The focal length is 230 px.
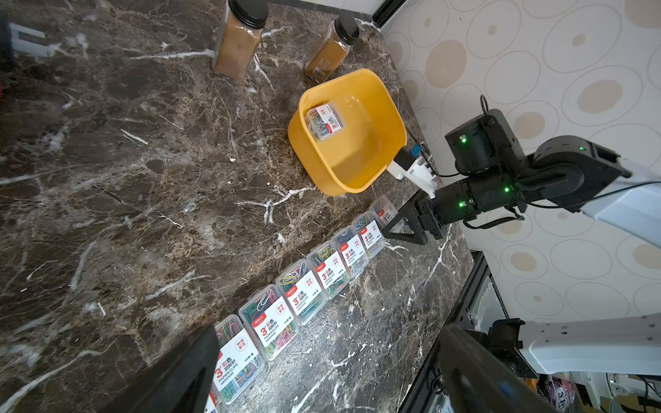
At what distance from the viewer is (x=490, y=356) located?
2.95 inches

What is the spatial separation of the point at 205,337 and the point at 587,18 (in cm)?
76.0

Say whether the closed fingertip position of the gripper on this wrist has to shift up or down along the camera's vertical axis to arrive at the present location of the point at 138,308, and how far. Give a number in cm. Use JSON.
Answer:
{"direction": "down", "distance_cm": 4.5}

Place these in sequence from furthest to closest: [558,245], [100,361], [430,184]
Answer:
1. [558,245]
2. [430,184]
3. [100,361]

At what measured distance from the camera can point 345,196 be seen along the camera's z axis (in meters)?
0.43

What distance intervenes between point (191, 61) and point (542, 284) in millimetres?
942

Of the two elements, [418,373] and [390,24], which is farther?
[390,24]

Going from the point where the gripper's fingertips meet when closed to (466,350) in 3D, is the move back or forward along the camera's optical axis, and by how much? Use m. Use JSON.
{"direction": "back", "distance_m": 0.017}

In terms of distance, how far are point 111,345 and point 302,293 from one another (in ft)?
0.63

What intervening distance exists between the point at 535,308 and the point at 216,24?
3.300 ft

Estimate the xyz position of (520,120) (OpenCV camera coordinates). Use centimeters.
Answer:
(46.7, -19.4, 56.1)

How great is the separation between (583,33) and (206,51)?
0.70 meters

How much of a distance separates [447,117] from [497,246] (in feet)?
1.28

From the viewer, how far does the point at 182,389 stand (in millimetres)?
75

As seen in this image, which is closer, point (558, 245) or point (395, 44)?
point (558, 245)

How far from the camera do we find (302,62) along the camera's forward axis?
1.431 ft

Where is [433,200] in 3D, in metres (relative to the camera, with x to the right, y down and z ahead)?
(0.173, -0.008, 0.377)

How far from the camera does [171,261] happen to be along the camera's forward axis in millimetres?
253

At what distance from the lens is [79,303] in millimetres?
206

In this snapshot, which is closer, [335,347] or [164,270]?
[164,270]

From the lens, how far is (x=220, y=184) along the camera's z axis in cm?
30.0

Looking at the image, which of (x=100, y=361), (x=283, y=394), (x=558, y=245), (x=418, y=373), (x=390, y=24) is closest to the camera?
(x=100, y=361)

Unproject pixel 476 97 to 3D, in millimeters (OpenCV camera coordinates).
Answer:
(389, -264, 602)

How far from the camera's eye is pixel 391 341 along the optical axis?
1.376ft

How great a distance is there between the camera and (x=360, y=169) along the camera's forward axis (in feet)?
1.50

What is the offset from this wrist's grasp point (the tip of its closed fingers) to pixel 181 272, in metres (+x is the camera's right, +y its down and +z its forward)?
(-0.162, 0.018, 0.161)

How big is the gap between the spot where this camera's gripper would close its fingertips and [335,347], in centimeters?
29.5
